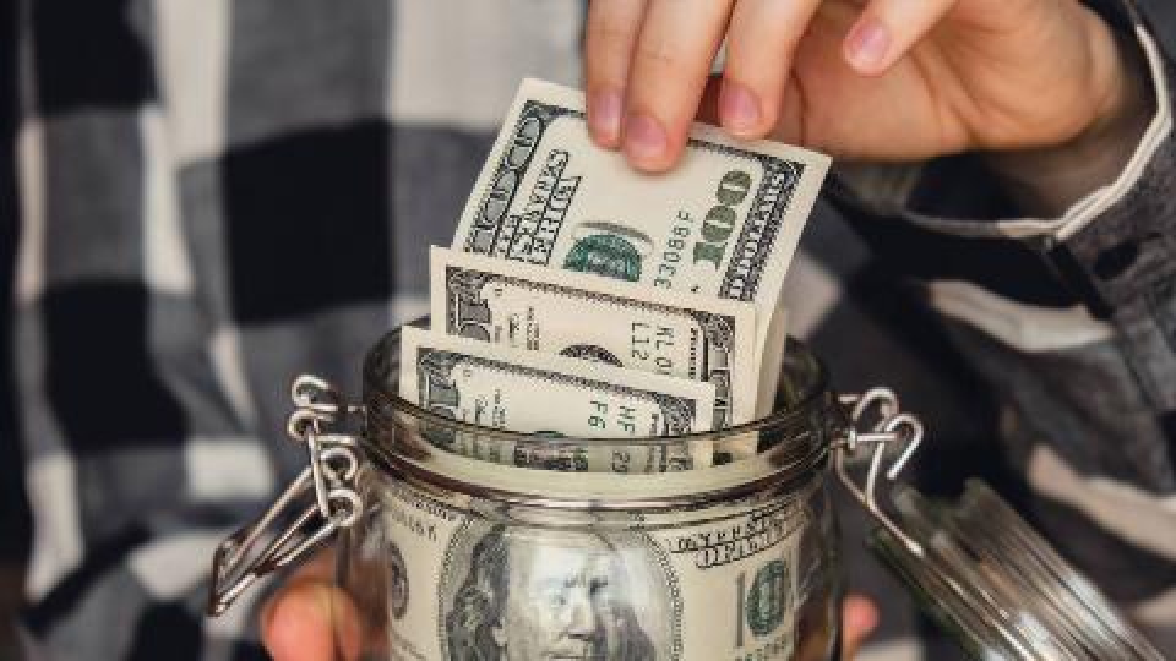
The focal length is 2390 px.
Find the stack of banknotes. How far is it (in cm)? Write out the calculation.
Location: (611, 282)
Edge pixels: (405, 346), (802, 224)
Apparent size = √((802 − 405)² + (346 − 224)²) = 415 px
Physical size ≈ 8.1 cm
Distance = focal length × physical size ÷ apparent size = 2390 × 8.1 ÷ 415 = 46.6 cm
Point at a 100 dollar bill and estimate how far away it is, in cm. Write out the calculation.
Location: (640, 214)
Edge pixels: (478, 179), (802, 228)
Apparent size = √((802 − 478)² + (228 − 179)²) = 328 px
Physical size ≈ 6.6 cm
Distance = focal length × physical size ÷ apparent size = 2390 × 6.6 ÷ 328 = 48.1 cm
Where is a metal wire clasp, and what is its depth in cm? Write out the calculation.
Location: (314, 512)
Edge pixels: (214, 615), (349, 405)
Apparent size = √((349 − 214)² + (615 − 405)²) = 250 px
Physical size ≈ 5.1 cm
Distance = focal length × physical size ÷ apparent size = 2390 × 5.1 ÷ 250 = 48.8 cm
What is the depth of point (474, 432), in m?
0.444
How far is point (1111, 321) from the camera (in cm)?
59.8
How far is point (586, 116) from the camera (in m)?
0.494
